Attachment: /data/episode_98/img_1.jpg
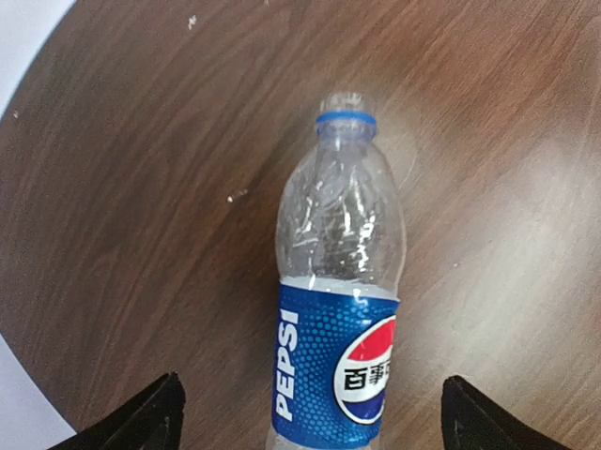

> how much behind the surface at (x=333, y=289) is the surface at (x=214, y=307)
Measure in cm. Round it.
6
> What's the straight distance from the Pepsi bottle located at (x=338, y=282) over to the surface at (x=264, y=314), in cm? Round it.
7
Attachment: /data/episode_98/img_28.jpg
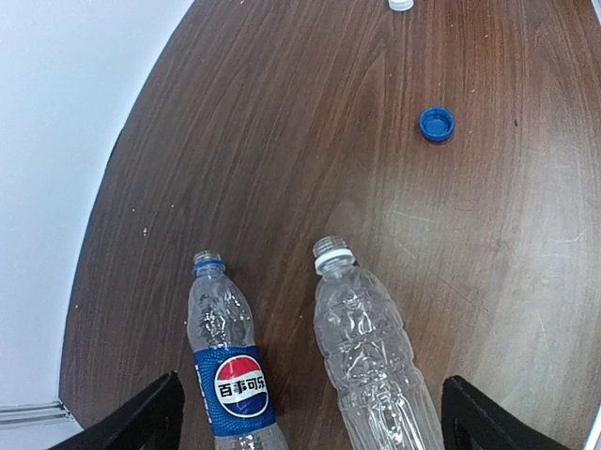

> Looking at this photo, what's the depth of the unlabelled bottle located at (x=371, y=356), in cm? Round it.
19
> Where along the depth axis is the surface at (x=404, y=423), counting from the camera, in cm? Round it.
17
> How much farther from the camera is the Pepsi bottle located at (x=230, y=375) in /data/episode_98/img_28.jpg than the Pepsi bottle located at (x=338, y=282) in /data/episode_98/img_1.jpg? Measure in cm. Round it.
10
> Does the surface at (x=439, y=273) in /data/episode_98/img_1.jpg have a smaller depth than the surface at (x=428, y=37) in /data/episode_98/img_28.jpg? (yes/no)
Yes.
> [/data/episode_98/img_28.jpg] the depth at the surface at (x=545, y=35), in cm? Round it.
24
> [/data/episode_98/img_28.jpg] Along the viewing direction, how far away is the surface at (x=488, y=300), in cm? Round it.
22
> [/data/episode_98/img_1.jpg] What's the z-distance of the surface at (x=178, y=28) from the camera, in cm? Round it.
19
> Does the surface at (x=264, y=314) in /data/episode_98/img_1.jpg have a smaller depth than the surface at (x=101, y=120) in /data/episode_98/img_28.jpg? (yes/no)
Yes.
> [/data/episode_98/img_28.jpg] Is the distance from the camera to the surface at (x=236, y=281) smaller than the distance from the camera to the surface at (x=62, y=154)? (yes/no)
Yes.
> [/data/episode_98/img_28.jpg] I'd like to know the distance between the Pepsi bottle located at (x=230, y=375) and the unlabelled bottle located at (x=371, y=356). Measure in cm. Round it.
11
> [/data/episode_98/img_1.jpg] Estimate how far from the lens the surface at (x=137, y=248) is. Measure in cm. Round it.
19
